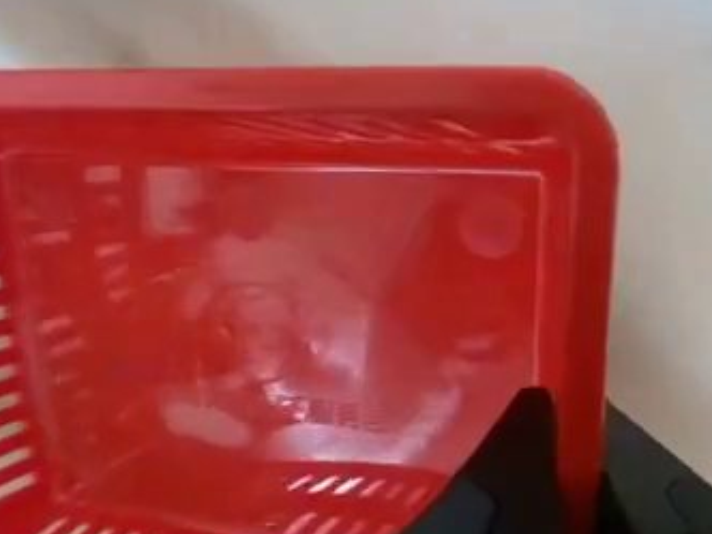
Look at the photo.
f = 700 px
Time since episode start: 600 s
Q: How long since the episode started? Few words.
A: 600 seconds
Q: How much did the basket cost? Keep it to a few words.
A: Can't tell from the photo.
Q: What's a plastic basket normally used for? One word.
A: Storage
Q: Guess how far the glossy red basket near 215,337 is from the lens. (Unit: cm)
A: 16.0 cm.
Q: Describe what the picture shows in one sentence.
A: A close-up from above of an empty, shiny red plastic basket with slotted sides on a pale surface, with a dark gripper part at its lower right edge.
Q: Say whether the point at 346,166 sits closer to the lens than the point at 179,485 does. True or false?
A: True.
Q: Guess how far the point at 181,155 is from the lens. (Unit: cm)
A: 15.2 cm.
Q: Camera-to-point at 350,288 range (cm)?
A: 14.7 cm.
